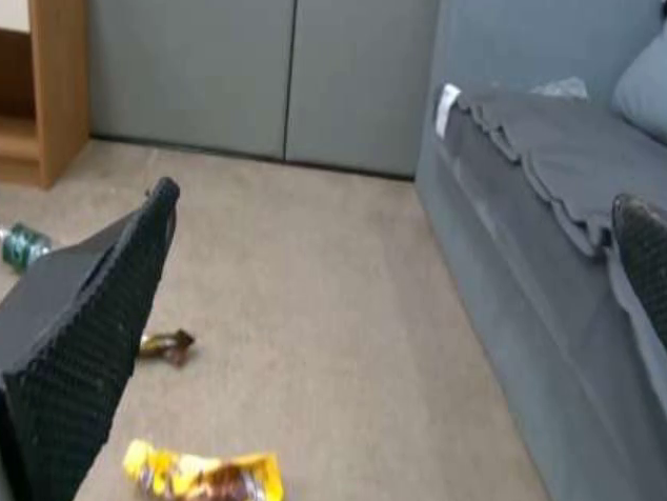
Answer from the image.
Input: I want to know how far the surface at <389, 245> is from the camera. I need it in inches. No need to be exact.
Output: 48
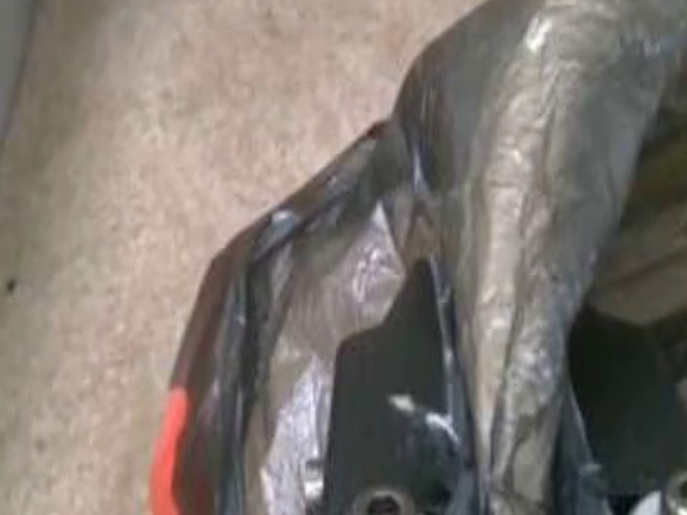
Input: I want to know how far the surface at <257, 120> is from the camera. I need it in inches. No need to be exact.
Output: 29
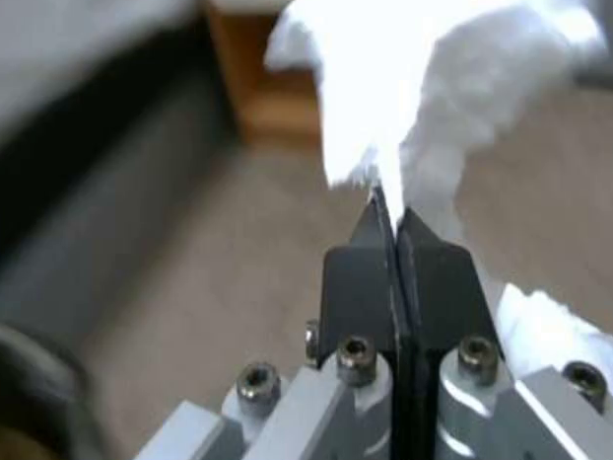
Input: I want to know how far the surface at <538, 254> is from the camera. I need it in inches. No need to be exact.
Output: 29
